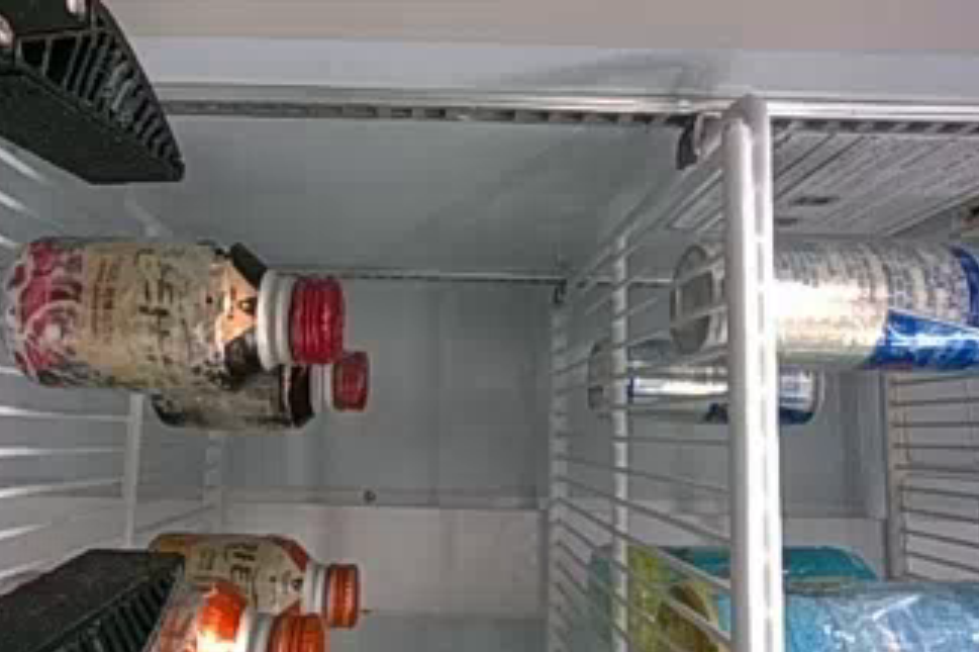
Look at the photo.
Operator: will need to grip the red cap at column 319, row 292, how wide is it
In centimetres, please. Answer in JSON.
Robot: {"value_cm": 2.1}
Operator: How far back from the lens is the red cap at column 319, row 292? In centimetres, please. Answer in JSON.
Robot: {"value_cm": 26.8}
Operator: what length is the red cap at column 319, row 292
In centimetres, please. Answer in JSON.
Robot: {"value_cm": 3.3}
